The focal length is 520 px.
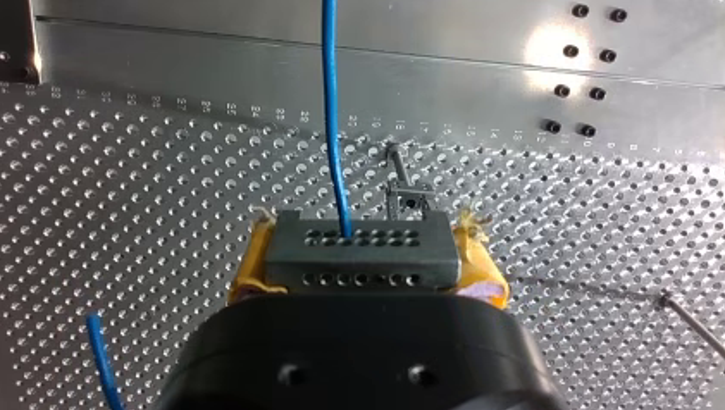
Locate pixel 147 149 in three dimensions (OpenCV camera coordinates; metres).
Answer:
(-0.191, -0.049, 0.463)

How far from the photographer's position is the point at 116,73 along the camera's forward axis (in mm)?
440

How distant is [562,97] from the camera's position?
1.457 ft

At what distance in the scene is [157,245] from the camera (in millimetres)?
495

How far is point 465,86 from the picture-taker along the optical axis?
444 mm

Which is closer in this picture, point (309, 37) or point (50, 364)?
point (309, 37)

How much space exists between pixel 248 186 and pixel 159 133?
0.09m

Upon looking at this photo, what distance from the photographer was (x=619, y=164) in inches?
18.36

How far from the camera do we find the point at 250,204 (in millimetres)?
481

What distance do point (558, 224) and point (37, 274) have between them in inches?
19.84

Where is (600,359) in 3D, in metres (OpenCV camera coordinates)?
(0.248, 0.161, 0.539)

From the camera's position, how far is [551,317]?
1.716ft

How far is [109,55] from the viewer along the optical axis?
435mm

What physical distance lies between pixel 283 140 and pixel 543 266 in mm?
275

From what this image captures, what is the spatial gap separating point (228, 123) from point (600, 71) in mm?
319

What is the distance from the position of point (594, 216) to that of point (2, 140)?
0.54m

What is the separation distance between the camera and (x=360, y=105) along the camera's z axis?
451 mm

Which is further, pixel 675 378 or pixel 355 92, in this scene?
pixel 675 378

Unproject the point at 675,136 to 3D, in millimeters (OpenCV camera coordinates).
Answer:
(274, -59, 457)

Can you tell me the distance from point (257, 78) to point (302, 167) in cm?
8.6
